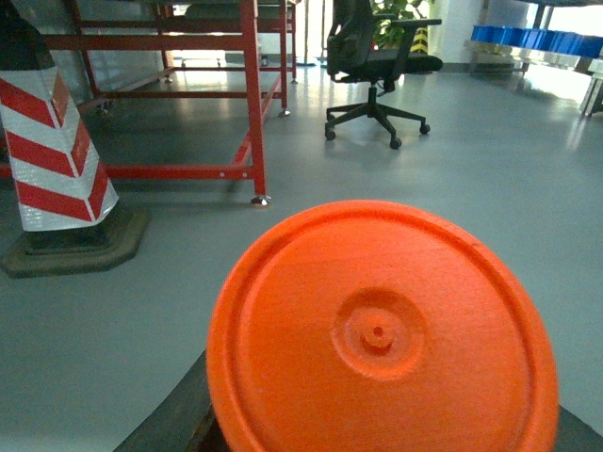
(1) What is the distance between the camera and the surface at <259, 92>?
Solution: The distance between the lens and the surface at <259, 92> is 1214 mm.
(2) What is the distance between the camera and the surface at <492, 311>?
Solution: The distance between the lens and the surface at <492, 311> is 64 mm.
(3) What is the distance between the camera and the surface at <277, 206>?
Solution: The distance between the lens and the surface at <277, 206> is 1413 mm.
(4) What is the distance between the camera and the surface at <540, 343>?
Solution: The distance between the lens and the surface at <540, 343> is 62 mm.
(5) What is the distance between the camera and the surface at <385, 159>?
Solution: The distance between the lens and the surface at <385, 159> is 1853 mm.
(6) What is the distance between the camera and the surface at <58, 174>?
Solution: The distance between the lens and the surface at <58, 174> is 1025 mm.
